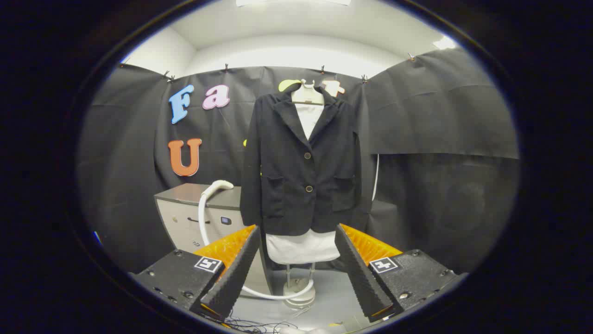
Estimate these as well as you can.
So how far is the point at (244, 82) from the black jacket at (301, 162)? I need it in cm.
My estimate is 91 centimetres.

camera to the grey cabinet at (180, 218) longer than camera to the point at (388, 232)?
no

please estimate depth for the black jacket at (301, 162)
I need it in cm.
It's roughly 50 centimetres from the lens.

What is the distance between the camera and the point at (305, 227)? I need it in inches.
Its depth is about 19 inches.

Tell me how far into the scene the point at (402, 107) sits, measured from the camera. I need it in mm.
Looks like 680 millimetres.

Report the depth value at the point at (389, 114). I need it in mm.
Looks like 803 millimetres.

